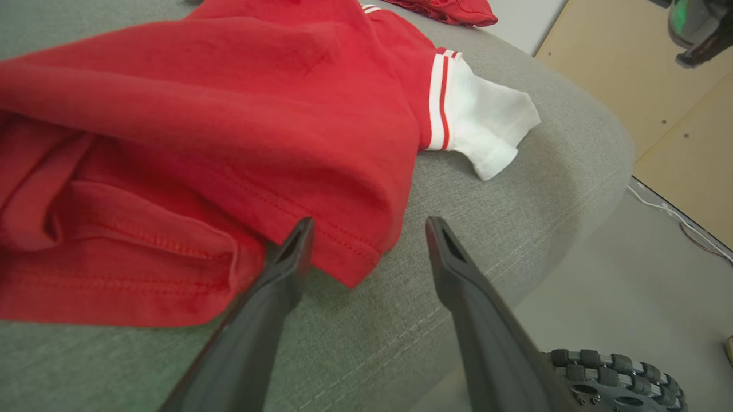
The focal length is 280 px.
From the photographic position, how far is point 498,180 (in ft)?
0.619

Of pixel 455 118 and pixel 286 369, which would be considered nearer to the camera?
pixel 286 369

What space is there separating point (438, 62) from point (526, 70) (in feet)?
0.700

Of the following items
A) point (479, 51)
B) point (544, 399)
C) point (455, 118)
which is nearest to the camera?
point (544, 399)

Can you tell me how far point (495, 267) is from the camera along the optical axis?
0.157m

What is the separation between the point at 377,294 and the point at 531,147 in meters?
0.185

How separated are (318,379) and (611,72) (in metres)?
1.453

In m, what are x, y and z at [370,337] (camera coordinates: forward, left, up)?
(0.115, -0.003, -0.057)

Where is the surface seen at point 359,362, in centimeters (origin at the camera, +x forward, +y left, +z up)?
(11.0, 0.1, -6.4)

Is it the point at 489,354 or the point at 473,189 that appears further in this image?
the point at 473,189

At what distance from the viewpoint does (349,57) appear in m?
0.186

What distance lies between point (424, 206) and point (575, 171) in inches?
6.24

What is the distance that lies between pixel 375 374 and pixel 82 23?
0.289 metres

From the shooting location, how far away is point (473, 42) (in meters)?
0.383

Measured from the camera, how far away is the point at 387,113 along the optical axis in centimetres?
16.0

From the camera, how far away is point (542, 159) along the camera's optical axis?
218 millimetres

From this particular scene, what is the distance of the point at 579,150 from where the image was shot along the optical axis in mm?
246

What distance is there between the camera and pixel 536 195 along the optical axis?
0.194 m

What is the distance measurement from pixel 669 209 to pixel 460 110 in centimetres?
142.0

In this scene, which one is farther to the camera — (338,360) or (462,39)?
(462,39)

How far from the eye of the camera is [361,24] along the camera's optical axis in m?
0.201

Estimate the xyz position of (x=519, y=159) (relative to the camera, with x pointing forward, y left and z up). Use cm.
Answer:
(20.9, -11.8, 3.1)

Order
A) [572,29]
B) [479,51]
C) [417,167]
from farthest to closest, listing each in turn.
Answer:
[572,29], [479,51], [417,167]
